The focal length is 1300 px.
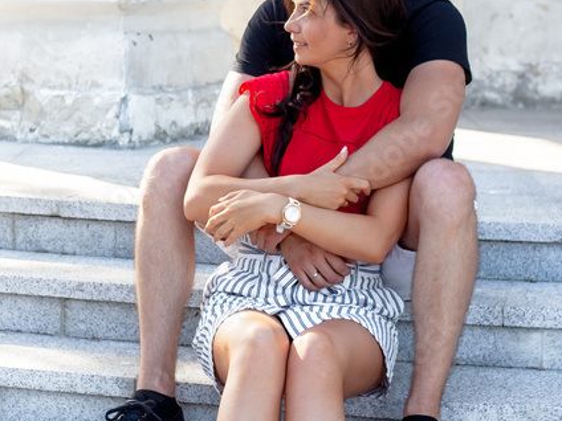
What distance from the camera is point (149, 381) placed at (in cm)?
341

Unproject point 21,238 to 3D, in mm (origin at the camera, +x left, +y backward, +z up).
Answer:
(860, -4328, -94)

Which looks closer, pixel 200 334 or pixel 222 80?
pixel 200 334

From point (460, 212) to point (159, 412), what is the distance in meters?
0.92

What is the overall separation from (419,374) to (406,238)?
36cm

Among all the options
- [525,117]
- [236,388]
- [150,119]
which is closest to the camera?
[236,388]

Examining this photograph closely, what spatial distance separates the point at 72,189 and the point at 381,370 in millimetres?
1660

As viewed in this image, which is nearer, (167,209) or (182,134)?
(167,209)

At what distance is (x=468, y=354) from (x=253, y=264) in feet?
2.38

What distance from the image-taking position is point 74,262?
4148 millimetres

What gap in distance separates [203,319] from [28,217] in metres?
1.22

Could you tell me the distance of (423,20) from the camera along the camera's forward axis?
11.5 ft

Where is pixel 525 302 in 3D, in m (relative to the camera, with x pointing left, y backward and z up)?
(-0.69, -3.68, -0.26)

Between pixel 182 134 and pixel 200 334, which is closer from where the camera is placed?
pixel 200 334

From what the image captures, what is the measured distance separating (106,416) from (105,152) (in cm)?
224

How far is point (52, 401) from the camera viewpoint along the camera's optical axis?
11.9 ft

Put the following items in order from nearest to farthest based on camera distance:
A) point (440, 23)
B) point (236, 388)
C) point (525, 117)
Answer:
1. point (236, 388)
2. point (440, 23)
3. point (525, 117)

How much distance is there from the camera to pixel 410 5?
3.57 metres

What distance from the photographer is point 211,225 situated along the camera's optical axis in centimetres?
324

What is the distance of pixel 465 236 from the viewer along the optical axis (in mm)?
3289

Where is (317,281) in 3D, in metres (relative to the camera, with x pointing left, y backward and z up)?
(-0.09, -3.23, -0.17)

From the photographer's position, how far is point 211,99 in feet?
19.7

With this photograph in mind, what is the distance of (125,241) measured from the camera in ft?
13.8
